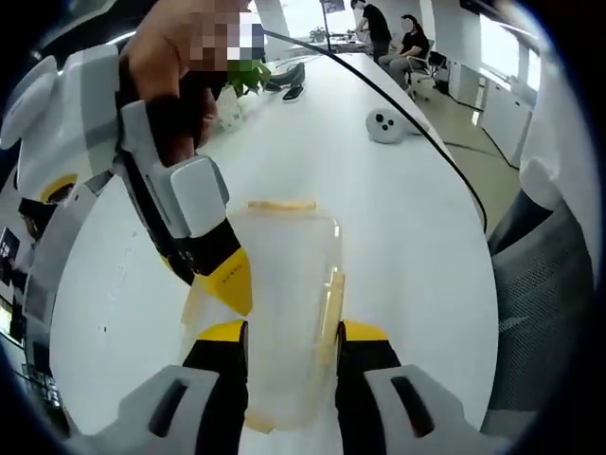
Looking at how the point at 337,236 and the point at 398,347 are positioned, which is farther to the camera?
the point at 337,236

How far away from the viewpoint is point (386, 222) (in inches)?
8.95

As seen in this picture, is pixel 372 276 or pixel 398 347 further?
pixel 372 276

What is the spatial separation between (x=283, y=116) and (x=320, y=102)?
0.366 feet

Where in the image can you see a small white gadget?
(383, 125)

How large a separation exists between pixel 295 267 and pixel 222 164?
0.269 metres

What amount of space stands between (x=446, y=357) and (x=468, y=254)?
0.126 meters

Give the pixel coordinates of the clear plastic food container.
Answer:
(284, 313)

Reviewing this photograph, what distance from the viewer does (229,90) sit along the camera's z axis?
1.236ft

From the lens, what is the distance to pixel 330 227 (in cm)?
23.7

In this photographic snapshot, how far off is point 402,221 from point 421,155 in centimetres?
15.5

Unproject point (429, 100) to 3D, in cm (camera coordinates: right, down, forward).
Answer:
(189.1, -189.6, 199.8)

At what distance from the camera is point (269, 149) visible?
1.170ft

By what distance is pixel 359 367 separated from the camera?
6.3 centimetres

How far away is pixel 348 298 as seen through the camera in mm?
188

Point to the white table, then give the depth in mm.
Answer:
[398,218], 227 mm

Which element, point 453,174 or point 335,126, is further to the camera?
point 335,126

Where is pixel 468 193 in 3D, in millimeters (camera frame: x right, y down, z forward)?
(260, -56, 225)

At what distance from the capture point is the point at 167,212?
70 mm

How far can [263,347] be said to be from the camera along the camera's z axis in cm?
17.4
